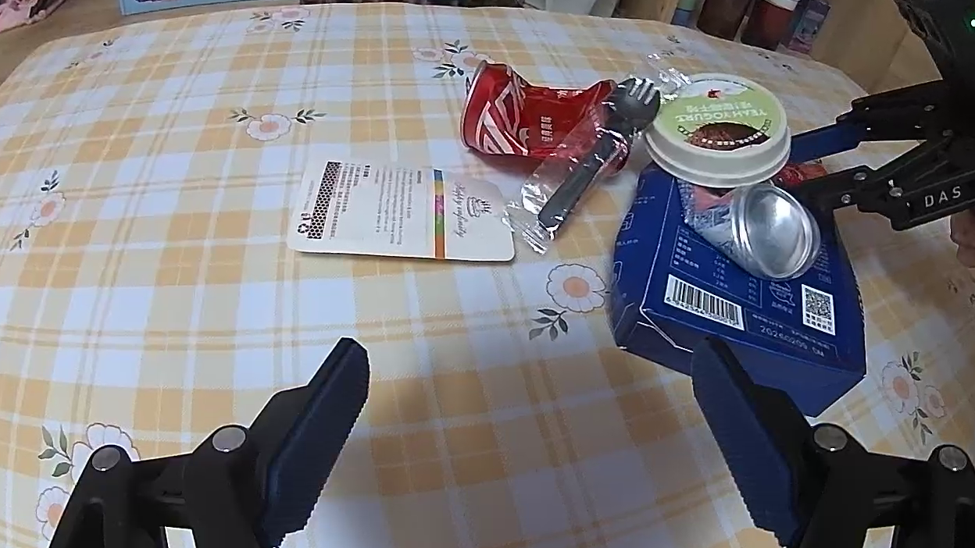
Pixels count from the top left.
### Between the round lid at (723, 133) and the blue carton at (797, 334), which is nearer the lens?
blue carton

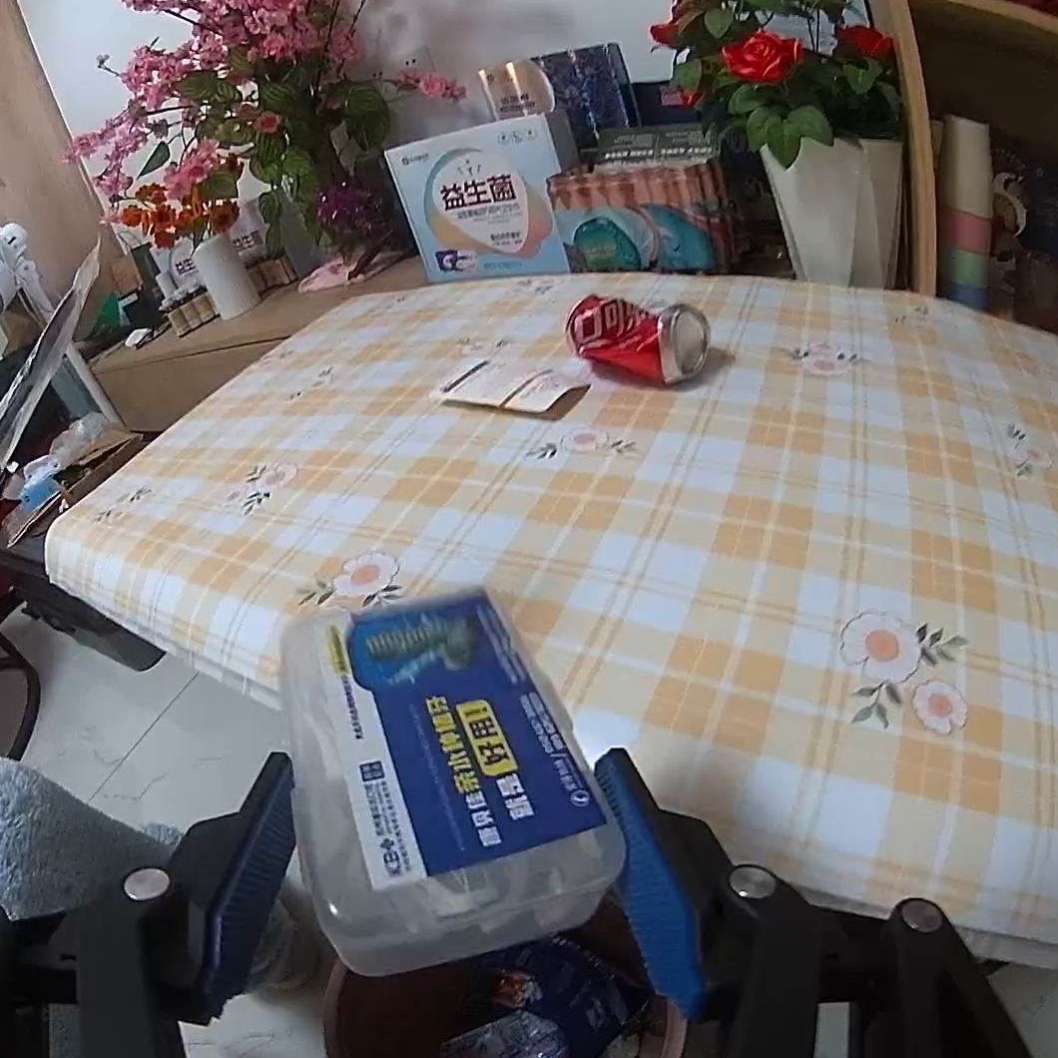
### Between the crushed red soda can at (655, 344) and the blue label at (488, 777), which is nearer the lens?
blue label

